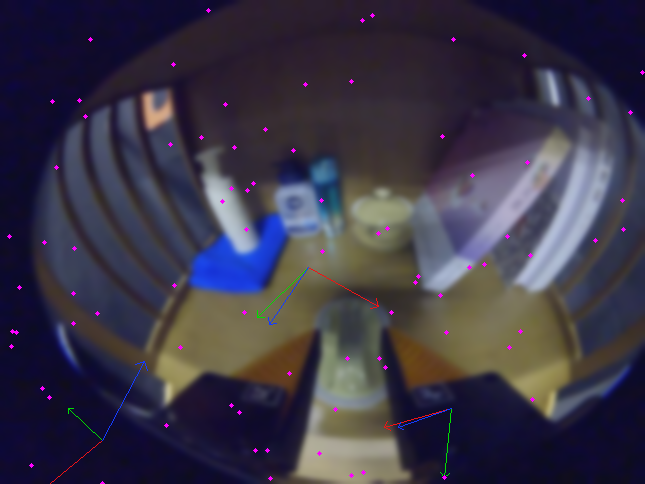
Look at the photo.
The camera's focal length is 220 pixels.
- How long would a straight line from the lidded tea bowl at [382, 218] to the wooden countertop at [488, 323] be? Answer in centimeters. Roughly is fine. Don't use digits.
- nineteen centimetres
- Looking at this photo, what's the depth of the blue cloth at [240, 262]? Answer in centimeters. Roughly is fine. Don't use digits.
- twenty-eight centimetres
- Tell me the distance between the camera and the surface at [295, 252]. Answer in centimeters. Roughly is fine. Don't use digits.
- thirty-one centimetres
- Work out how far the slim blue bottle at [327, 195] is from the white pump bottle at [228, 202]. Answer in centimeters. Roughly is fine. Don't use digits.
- thirteen centimetres
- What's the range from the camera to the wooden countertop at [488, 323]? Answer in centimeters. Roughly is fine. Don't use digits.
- sixteen centimetres
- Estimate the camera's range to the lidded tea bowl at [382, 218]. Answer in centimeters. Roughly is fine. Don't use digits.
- twenty-five centimetres
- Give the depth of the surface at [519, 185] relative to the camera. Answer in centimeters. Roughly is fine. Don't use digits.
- eleven centimetres
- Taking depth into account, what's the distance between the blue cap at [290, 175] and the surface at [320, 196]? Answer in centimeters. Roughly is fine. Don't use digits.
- five centimetres
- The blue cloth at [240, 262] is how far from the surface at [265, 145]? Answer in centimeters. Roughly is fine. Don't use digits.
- nineteen centimetres
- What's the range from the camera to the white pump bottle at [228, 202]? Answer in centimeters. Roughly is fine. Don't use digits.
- twenty-six centimetres
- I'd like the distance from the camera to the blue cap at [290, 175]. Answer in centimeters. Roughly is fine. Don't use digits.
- twenty-six centimetres
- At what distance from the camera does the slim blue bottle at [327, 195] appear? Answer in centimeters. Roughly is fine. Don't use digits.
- twenty-seven centimetres
